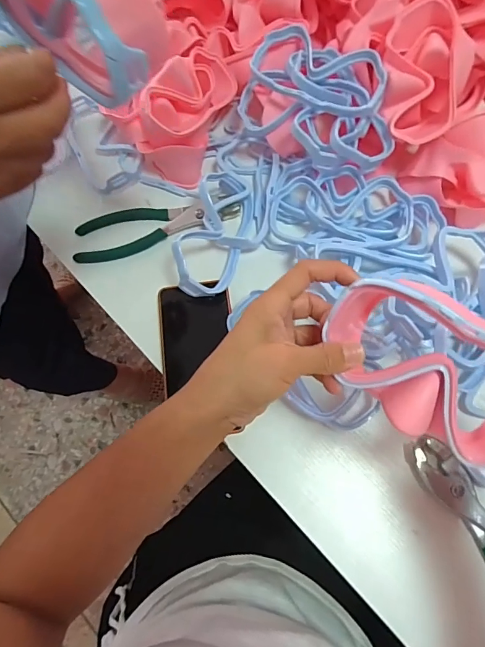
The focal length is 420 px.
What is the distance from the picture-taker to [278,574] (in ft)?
1.464

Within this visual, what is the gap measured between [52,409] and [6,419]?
0.141 meters

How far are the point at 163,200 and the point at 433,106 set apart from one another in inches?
13.41

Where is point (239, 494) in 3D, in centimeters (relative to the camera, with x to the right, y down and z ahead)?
(-0.4, 23.7, 59.3)

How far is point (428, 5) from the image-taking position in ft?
1.385

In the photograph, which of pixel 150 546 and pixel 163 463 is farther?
pixel 150 546

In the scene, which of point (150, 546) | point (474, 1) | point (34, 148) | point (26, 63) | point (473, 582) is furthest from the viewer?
point (150, 546)

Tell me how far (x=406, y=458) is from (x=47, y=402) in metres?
1.137

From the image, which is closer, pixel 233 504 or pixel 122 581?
pixel 122 581

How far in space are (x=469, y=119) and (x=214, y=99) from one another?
30.2cm

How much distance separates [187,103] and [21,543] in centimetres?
46.2

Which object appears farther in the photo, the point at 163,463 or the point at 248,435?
the point at 248,435

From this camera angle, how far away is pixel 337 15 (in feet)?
1.738

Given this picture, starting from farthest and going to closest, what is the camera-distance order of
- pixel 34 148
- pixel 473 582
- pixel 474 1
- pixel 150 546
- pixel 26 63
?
pixel 150 546
pixel 474 1
pixel 473 582
pixel 34 148
pixel 26 63

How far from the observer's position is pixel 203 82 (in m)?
0.497

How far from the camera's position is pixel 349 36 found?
1.536ft

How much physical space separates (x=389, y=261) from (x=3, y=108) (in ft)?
1.172

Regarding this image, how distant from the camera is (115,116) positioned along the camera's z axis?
1.580ft

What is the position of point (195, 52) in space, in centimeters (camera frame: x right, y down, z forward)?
(-5.7, -32.7, 48.3)

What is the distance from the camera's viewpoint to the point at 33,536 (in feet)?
0.951

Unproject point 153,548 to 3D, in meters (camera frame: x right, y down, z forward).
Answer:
(-0.121, 0.305, 0.583)

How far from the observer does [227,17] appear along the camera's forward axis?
0.519m

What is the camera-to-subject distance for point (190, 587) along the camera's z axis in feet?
1.408
